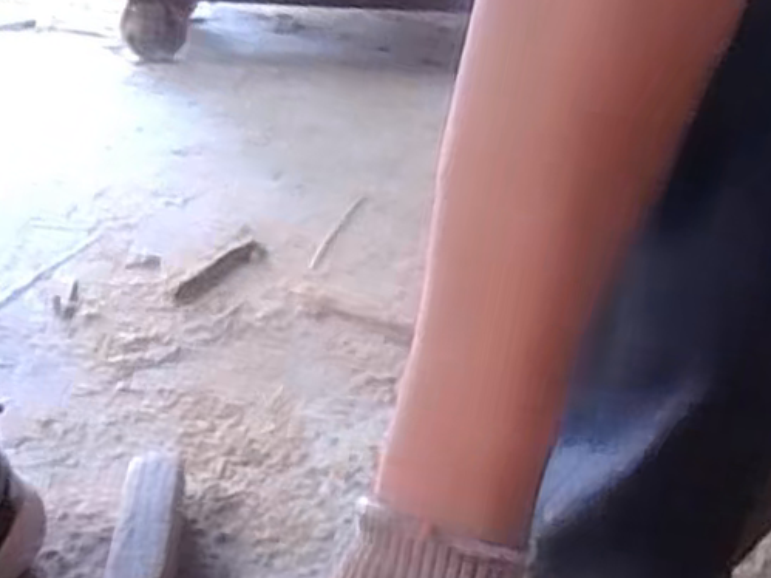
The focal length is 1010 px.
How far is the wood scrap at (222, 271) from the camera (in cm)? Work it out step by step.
Edge pixels: (169, 301), (259, 242)
Actual size ≈ 10.8 cm
Size in the image = √((259 − 169)² + (301 − 242)²) = 108 px
Depth = focal length × actual size ÷ size in the image = 1010 × 10.8 ÷ 108 = 101.0 cm
